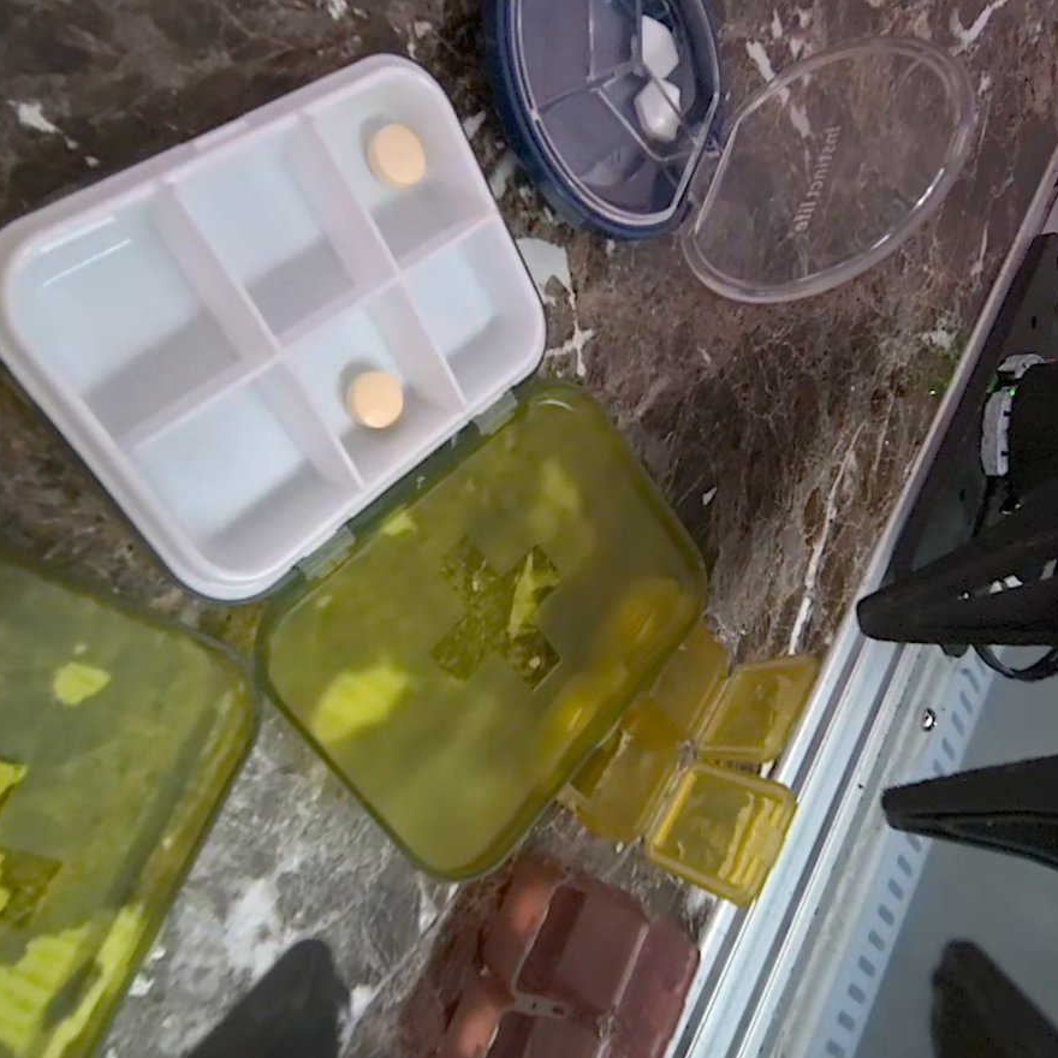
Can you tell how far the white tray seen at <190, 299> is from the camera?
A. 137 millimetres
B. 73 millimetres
A

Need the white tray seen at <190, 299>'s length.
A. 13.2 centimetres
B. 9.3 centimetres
B

